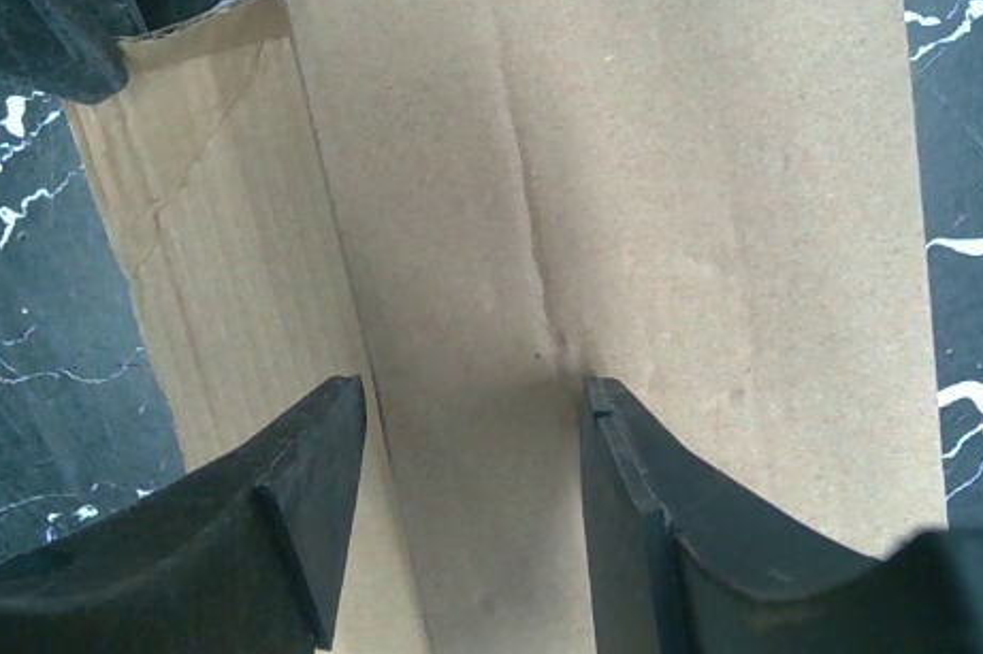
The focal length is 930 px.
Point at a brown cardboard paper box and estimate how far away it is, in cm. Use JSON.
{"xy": [489, 182], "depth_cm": 14.0}
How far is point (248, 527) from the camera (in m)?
0.086
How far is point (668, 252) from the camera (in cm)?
14.4
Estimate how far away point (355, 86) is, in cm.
13.5
